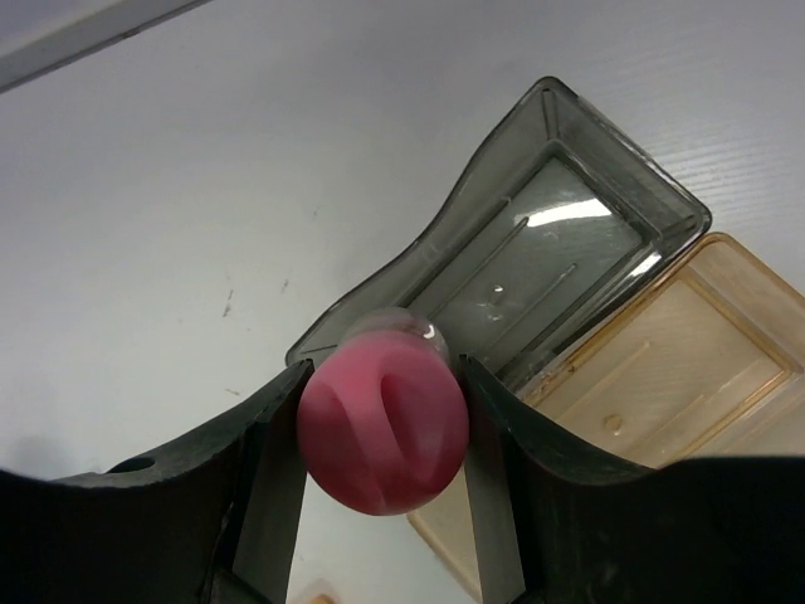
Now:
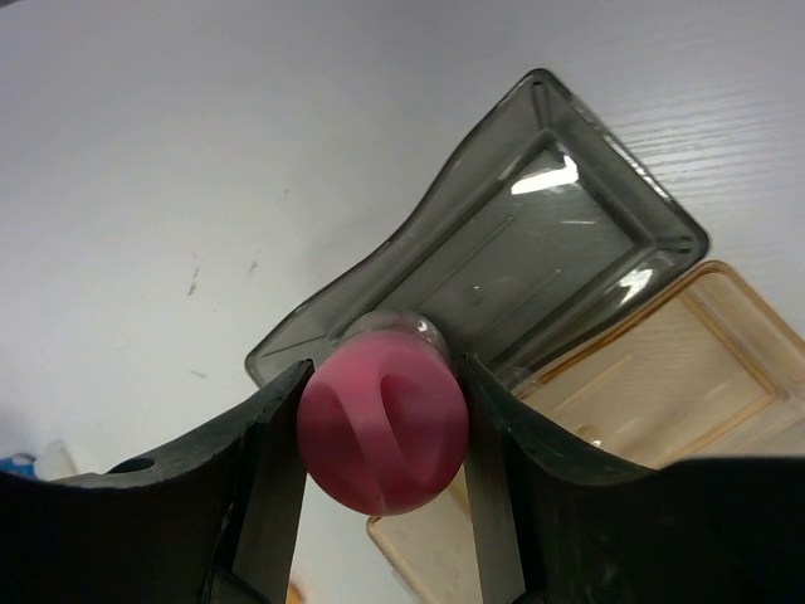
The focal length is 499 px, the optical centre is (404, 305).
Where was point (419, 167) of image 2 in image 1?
[437, 183]
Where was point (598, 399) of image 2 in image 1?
[619, 386]
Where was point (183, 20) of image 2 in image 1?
[216, 67]
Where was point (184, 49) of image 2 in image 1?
[217, 92]
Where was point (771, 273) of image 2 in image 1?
[773, 256]
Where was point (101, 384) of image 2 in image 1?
[139, 407]
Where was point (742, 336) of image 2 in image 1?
[752, 317]
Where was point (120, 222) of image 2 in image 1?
[157, 251]
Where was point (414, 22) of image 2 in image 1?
[426, 54]
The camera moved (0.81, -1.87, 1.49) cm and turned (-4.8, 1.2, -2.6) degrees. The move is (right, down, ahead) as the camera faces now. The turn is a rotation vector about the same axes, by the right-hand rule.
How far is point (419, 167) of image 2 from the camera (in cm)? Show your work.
In image 1: (437, 183)
Lens distortion: small
Corrected for the turn = (437, 183) rotated by (4.8, -1.2, 2.6) degrees = (434, 139)
Parallax in y = 139 − 167 = -28 px
Pixels from centre = 139 − 305 = -166 px
Depth = (focal length × move down − pixels from centre × move ahead) / parallax = (499 × (-1.87) − (-166) × 1.49) / (-28) = (-933.13 − (-247.34)) / (-28) = -685.79 / (-28) = 24.5 cm
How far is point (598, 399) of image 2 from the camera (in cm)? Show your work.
In image 1: (619, 386)
Lens distortion: small
Corrected for the turn = (619, 386) rotated by (4.8, -1.2, 2.6) degrees = (602, 352)
Parallax in y = 352 − 399 = -47 px
Pixels from centre = 352 − 305 = 47 px
Depth = (focal length × move down − pixels from centre × move ahead) / parallax = (499 × (-1.87) − 47 × 1.49) / (-47) = (-933.13 − 70.03) / (-47) = -1003.16 / (-47) = 21.3 cm
